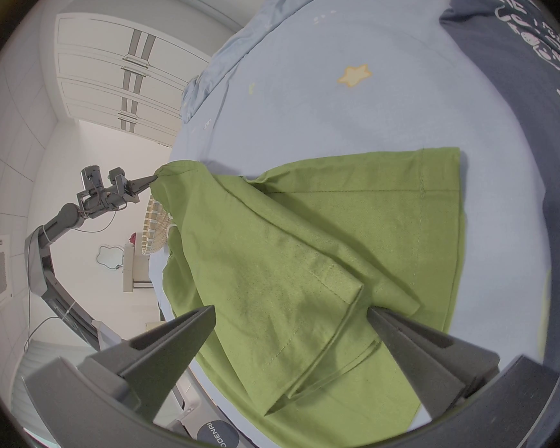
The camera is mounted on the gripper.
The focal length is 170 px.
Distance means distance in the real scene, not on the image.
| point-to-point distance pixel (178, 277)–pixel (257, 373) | 22.4 cm |
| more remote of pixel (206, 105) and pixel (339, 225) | pixel (206, 105) |
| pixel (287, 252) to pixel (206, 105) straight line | 72.6 cm |
